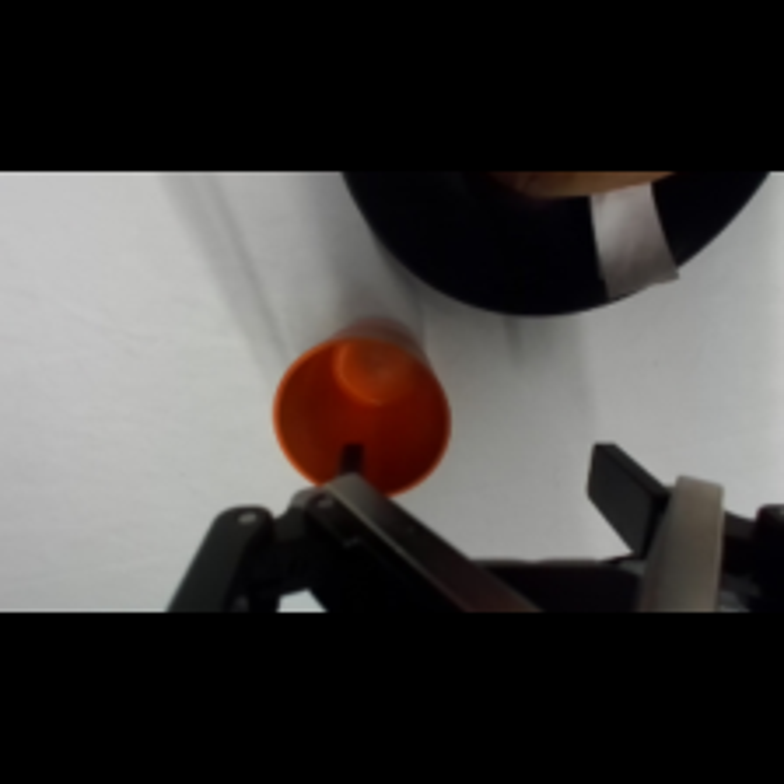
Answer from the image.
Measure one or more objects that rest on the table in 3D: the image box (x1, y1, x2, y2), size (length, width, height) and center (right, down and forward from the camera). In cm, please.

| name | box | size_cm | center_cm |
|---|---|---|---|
| orange plastic cup | [273, 322, 452, 497] | [7.6, 7.5, 7.7] | [-1.1, 0.1, 22.6] |

